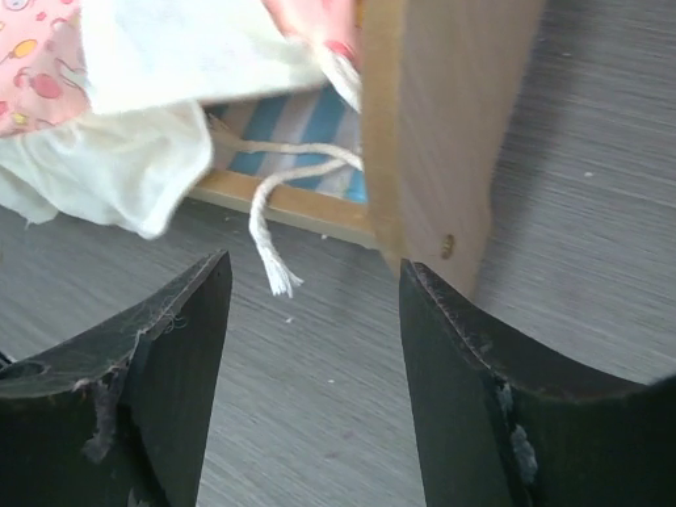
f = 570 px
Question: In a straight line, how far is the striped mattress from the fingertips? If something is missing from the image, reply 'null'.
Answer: About 7.0 inches straight-line.

